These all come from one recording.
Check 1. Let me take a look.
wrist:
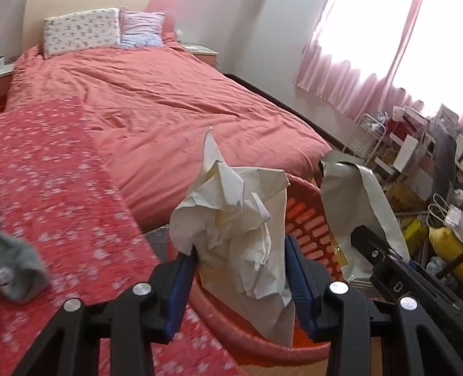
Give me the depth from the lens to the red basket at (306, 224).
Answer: The red basket at (306, 224) sits about 0.37 m away.
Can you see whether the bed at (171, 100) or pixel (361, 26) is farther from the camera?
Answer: Pixel (361, 26) lies farther out.
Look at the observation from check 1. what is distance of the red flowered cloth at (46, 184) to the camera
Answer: Looks like 0.22 m.
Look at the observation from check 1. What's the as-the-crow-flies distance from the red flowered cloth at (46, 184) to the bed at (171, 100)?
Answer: roughly 0.88 m
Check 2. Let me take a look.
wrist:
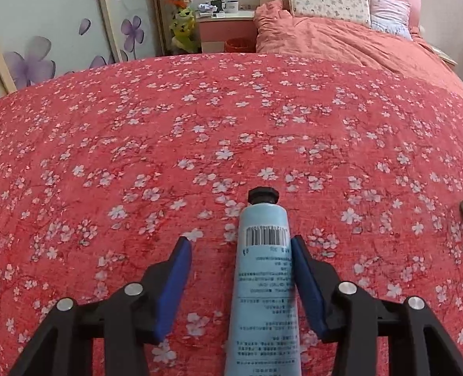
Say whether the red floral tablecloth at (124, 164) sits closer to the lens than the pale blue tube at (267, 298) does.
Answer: No
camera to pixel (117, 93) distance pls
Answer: Roughly 0.23 m.
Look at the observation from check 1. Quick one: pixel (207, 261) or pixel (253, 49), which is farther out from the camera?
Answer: Pixel (253, 49) is the farther one.
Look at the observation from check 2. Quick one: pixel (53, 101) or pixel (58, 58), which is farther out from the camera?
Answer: Pixel (58, 58) is further.
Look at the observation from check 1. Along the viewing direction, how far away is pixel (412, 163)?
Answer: Approximately 1.34 m.
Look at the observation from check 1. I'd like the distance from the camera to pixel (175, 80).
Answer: About 1.22 m.
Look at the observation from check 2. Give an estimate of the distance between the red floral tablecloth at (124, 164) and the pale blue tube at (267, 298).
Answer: I get 0.13 m.
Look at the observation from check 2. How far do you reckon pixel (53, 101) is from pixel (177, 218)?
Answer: Close to 0.27 m.
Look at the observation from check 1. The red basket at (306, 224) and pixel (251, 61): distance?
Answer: It's about 2.75 m.
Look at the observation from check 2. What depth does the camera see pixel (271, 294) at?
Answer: 0.09 m or so.
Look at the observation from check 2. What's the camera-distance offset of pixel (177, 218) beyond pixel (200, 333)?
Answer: The gap is 0.04 m.
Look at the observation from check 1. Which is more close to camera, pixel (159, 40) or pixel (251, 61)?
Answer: Pixel (159, 40) is closer.
